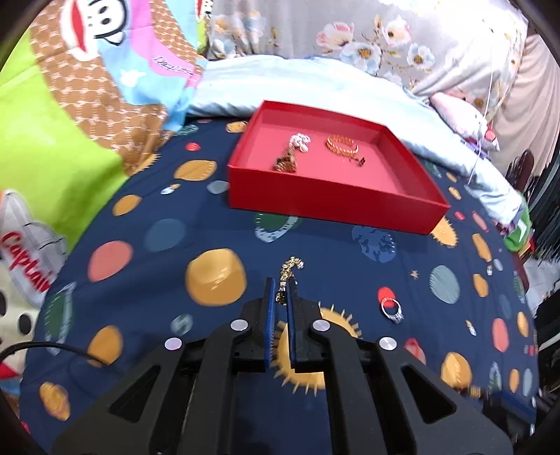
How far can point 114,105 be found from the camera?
22.5 centimetres

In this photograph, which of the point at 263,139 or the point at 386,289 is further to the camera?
the point at 263,139

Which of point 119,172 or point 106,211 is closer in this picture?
point 106,211

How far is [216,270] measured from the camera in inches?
6.41

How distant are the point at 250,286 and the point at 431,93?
4.380 feet

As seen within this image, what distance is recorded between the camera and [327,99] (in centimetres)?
43.6

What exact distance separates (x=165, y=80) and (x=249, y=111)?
0.646 ft

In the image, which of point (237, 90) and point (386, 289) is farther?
point (237, 90)

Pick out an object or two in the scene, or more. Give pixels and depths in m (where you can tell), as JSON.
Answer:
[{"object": "silver ring", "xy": [392, 310]}, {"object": "pale blue quilt", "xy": [314, 80]}, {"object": "red tray", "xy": [350, 206], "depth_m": 0.197}, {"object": "gold bracelet", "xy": [343, 145]}, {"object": "gold chain", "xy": [288, 271]}, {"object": "floral cloth", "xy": [385, 38]}]

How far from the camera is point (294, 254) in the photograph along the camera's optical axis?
0.18 meters

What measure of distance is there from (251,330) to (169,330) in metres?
0.09

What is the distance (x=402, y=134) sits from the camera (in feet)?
1.23

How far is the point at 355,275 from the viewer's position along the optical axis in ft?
0.58

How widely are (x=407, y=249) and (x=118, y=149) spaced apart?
37.1cm

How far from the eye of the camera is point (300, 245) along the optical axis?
0.19 metres

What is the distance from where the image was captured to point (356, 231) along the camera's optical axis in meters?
0.21

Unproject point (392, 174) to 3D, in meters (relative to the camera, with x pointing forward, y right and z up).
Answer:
(0.309, 0.182, 0.086)

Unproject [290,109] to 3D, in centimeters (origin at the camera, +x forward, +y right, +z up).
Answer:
(34.1, 1.8, 20.8)
